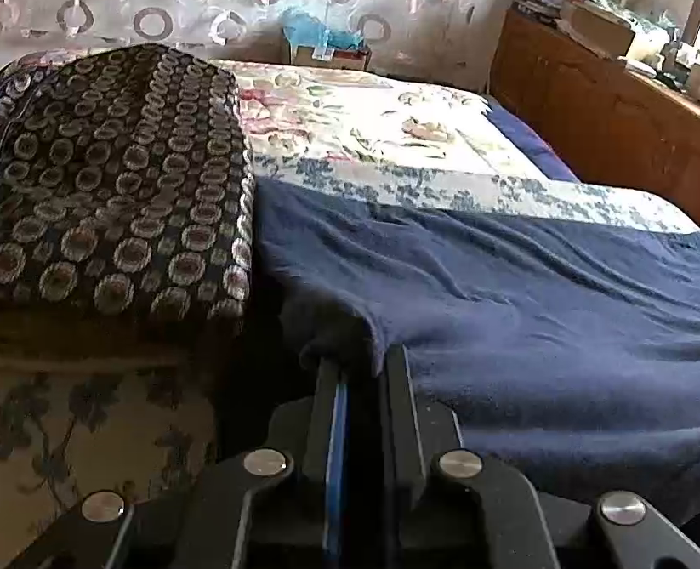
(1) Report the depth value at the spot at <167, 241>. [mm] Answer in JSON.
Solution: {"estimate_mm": 209}
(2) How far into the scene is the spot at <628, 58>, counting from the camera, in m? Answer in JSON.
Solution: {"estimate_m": 1.558}
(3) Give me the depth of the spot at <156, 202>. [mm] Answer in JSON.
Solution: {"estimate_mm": 236}
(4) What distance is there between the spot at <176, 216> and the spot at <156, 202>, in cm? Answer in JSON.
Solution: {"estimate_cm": 2.0}
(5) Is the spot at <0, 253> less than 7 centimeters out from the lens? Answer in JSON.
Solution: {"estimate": false}
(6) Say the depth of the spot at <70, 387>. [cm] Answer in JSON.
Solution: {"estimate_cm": 21.4}
